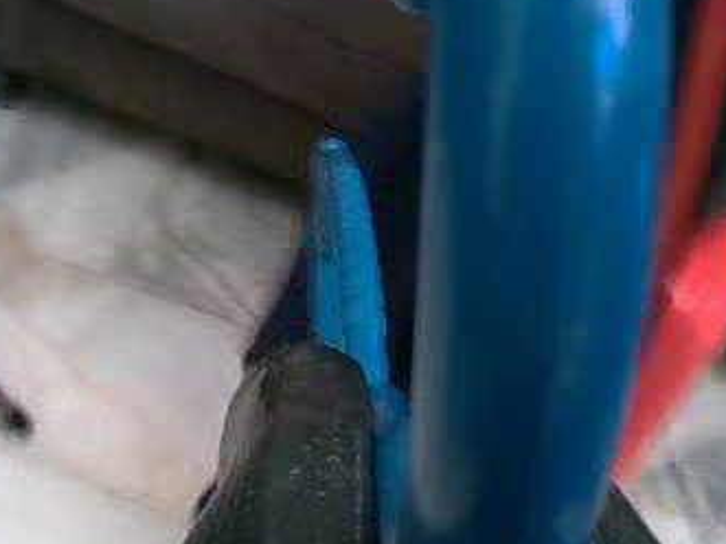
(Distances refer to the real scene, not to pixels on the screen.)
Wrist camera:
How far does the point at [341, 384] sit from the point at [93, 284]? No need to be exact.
Straight line: 101 cm.
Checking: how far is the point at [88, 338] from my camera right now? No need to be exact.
About 99 cm from the camera.
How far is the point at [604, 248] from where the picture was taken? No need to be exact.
5 cm, roughly.
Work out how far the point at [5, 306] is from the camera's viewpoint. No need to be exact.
99 cm or so.
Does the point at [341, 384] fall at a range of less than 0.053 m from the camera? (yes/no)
No.
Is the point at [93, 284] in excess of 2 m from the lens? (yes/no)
No.
